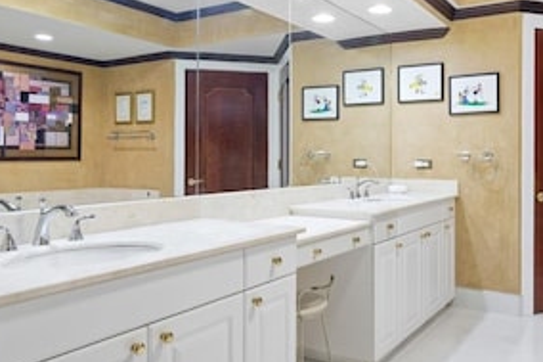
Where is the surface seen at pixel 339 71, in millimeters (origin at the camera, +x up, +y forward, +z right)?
(818, 3708, 529)

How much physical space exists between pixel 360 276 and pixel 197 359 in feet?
4.40

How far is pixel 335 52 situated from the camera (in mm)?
3685

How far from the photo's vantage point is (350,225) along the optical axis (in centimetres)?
257

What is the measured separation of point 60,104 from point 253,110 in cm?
114

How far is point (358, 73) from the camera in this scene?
12.7 feet

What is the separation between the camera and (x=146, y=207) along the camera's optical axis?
7.31ft

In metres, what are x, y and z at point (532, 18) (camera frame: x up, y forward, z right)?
(1.24, 3.54, 1.99)

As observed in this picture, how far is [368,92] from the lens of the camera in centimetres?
393

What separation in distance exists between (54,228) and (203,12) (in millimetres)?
1208

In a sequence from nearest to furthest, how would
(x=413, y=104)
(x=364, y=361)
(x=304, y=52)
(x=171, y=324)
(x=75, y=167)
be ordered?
(x=171, y=324) < (x=75, y=167) < (x=364, y=361) < (x=304, y=52) < (x=413, y=104)

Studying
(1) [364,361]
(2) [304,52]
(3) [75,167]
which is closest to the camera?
(3) [75,167]

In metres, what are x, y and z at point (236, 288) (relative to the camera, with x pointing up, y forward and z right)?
(-0.37, 1.79, -0.11)

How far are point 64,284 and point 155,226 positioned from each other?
937mm

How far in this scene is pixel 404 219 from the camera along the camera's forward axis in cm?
305

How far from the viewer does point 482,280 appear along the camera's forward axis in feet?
12.5

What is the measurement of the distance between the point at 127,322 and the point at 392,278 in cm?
185

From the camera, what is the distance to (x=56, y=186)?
1.95 m

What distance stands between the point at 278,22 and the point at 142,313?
81.7 inches

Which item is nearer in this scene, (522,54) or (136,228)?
(136,228)

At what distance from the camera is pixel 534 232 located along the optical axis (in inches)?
142

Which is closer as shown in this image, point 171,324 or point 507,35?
point 171,324

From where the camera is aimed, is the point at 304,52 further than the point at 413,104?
No
